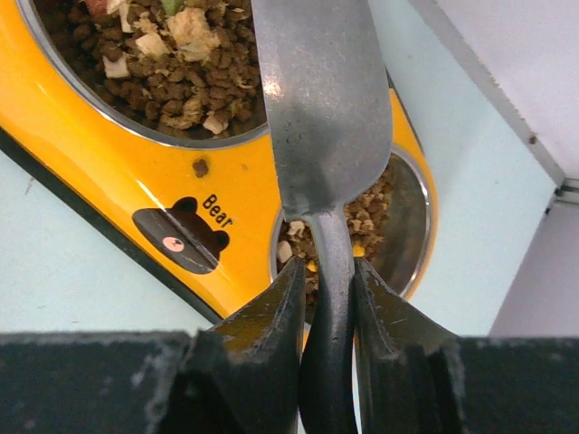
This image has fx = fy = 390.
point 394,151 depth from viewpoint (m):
0.260
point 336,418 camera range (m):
0.101
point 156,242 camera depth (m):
0.222
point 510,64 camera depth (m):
0.340
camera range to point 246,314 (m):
0.092
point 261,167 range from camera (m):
0.217
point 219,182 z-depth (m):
0.207
